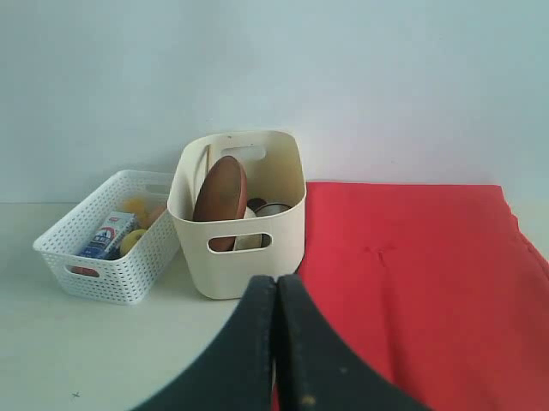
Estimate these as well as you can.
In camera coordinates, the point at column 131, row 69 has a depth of 66.0 cm.
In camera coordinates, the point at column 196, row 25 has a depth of 60.7 cm.
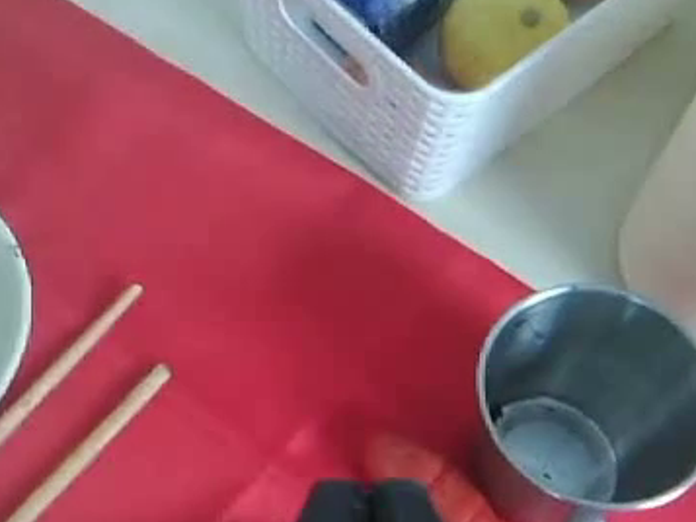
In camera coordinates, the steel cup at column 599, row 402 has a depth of 37.9 cm.
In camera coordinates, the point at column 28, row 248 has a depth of 39.1 cm.
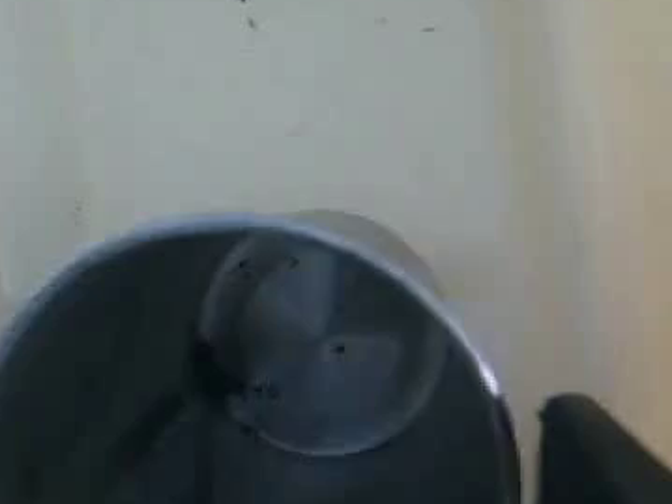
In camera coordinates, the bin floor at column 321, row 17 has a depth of 21.7 cm.
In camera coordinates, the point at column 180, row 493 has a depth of 10.5 cm.
